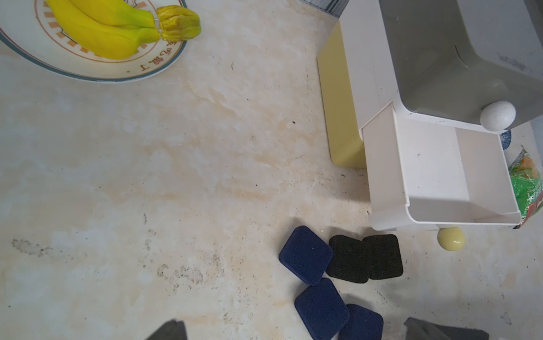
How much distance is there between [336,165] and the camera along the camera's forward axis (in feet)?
1.221

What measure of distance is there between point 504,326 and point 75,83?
0.733m

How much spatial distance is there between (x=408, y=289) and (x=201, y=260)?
30.7 cm

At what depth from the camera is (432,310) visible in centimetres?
34.3

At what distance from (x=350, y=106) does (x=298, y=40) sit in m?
0.176

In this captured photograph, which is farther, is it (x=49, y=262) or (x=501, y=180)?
(x=501, y=180)

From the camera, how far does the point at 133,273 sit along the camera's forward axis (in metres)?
0.248

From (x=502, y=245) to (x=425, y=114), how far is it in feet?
1.354

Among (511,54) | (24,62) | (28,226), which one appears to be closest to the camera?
(511,54)

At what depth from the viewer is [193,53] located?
0.353 meters

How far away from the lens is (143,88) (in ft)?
1.031

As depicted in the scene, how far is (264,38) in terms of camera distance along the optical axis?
1.332 feet

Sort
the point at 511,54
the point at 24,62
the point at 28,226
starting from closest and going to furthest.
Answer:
the point at 511,54 < the point at 28,226 < the point at 24,62

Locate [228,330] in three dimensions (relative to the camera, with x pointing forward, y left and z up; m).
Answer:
(0.255, 0.047, -0.166)

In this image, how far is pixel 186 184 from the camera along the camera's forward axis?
11.52 inches

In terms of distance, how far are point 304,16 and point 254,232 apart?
1.236 ft

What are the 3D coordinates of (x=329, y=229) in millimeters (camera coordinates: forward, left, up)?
(334, -84, -81)

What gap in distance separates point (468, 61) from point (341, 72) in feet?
0.597

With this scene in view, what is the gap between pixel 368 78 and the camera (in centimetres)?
29.8

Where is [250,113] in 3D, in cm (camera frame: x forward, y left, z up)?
(35.3, 2.7, 7.4)

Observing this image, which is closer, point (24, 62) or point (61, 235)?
point (61, 235)

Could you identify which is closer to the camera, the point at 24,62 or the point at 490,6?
the point at 490,6

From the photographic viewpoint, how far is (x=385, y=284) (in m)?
0.333
